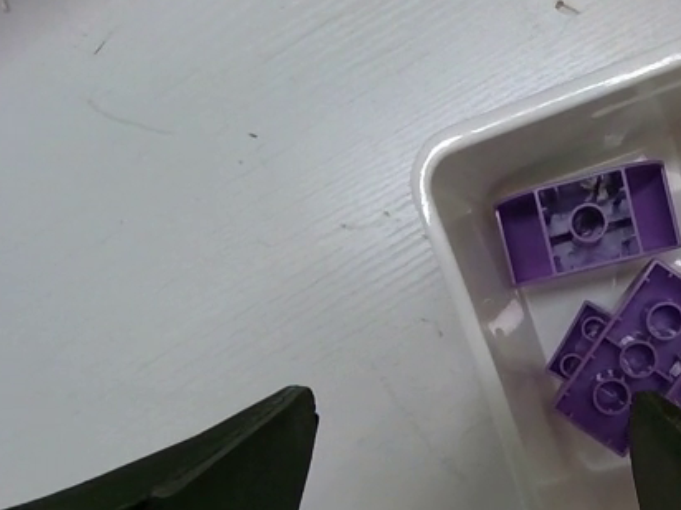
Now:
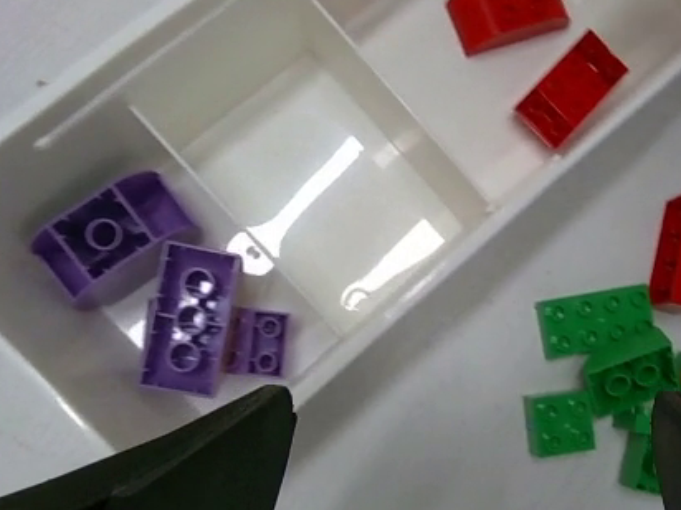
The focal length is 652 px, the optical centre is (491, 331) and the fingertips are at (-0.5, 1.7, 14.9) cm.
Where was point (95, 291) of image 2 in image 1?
[550, 281]
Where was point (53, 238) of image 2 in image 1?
[535, 207]
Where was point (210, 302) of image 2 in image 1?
[668, 347]
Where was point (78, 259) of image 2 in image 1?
[549, 240]
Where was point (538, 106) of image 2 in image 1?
out of view
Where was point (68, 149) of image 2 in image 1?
[610, 119]
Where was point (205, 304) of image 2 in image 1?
[662, 347]
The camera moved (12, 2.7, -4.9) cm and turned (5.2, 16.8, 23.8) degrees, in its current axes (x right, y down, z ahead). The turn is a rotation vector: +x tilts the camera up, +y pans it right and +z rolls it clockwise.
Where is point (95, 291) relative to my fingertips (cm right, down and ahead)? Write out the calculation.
Same point in image 1: (550, 281)
Lens distortion: small
Corrected for the turn = (550, 281) rotated by (-5.2, -16.8, -23.8) degrees = (349, 359)
Parallax in x = 349 - 95 = 254 px
Pixels from centre = 349 - 491 = -142 px
Depth = (focal length · move right - pixels from centre · move ahead) / parallax = (652 · 12 - (-142) · (-4.9)) / 254 = (7824 - 695.8) / 254 = 7128.2 / 254 = 28.1 cm
Right of the camera ≈ -17.4 cm
Down from the camera ≈ -1.7 cm
From the fingertips = (right, down, depth) - fingertips = (-17.4, -1.7, 28.1) - (-0.5, 1.7, 14.9) = (-16.9, -3.4, 13.2) cm
Between the fingers? no
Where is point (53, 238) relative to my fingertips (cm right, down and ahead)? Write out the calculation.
Same point in image 1: (535, 207)
Lens distortion: small
Corrected for the turn = (535, 207) rotated by (-5.2, -16.8, -23.8) degrees = (304, 296)
Parallax in x = 304 - 53 = 251 px
Pixels from centre = 304 - 491 = -187 px
Depth = (focal length · move right - pixels from centre · move ahead) / parallax = (652 · 12 - (-187) · (-4.9)) / 251 = (7824 - 916.3) / 251 = 6907.7 / 251 = 27.5 cm
Right of the camera ≈ -18.8 cm
Down from the camera ≈ -4.0 cm
From the fingertips = (right, down, depth) - fingertips = (-18.8, -4.0, 27.5) - (-0.5, 1.7, 14.9) = (-18.3, -5.7, 12.6) cm
Between the fingers? no
